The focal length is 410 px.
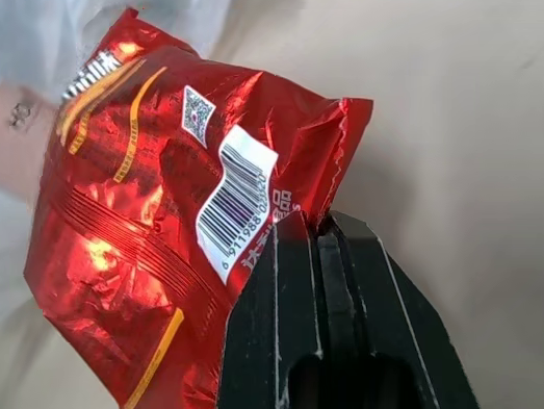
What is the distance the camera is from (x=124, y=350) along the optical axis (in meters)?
0.126

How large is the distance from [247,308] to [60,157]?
0.402 ft

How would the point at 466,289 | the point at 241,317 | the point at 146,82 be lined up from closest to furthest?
the point at 241,317 < the point at 466,289 < the point at 146,82

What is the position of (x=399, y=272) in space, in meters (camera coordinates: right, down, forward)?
(0.021, 0.011, 0.069)

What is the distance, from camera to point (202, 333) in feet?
0.361

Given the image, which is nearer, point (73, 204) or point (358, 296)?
point (358, 296)

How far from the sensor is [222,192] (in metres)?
0.115

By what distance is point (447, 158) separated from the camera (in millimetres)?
124

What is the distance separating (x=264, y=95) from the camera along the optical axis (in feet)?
0.369

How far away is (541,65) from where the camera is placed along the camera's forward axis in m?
0.121

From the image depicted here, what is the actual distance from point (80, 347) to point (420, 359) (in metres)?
0.118

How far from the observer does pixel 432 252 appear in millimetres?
112

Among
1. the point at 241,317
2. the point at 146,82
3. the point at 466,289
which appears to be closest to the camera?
the point at 241,317

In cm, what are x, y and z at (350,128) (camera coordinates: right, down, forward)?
(1.8, -1.7, 9.2)

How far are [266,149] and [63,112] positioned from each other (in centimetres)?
10.7

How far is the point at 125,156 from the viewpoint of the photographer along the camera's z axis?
0.449ft

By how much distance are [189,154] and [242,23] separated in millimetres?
189

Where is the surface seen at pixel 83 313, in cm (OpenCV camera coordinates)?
(-6.1, 3.6, 13.4)

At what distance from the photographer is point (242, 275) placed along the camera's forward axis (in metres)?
0.104

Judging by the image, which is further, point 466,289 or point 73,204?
point 73,204

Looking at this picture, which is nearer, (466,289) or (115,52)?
(466,289)

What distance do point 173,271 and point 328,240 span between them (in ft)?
0.184
